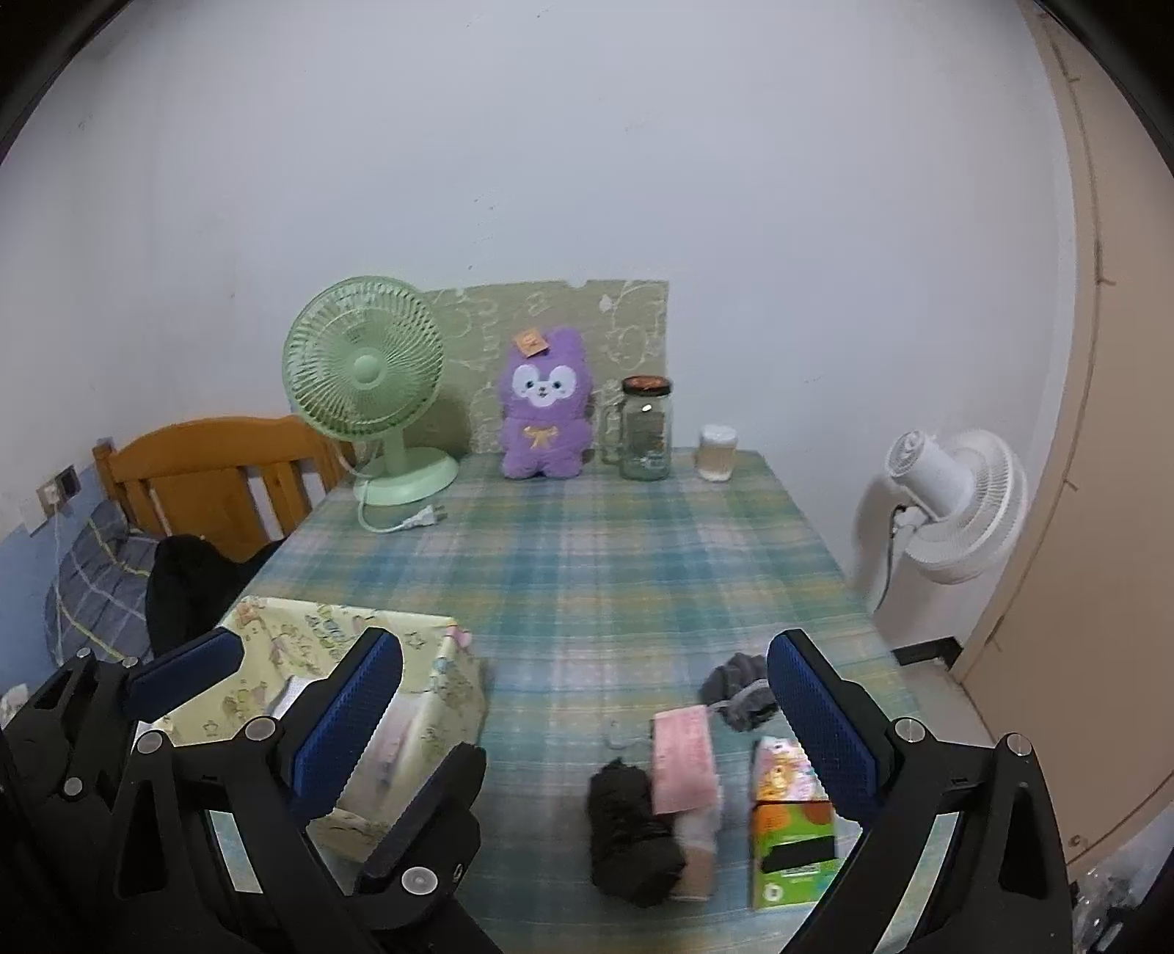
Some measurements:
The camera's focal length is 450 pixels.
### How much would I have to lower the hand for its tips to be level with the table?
19.8 centimetres.

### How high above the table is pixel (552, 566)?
0.0 centimetres.

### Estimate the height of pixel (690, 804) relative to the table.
2.5 centimetres.

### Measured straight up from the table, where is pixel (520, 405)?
10.6 centimetres.

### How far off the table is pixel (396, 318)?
25.6 centimetres.

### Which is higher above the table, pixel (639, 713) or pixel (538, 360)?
Pixel (538, 360).

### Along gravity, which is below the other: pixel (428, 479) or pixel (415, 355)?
Pixel (428, 479).

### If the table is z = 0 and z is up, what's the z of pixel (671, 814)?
2.0 centimetres.

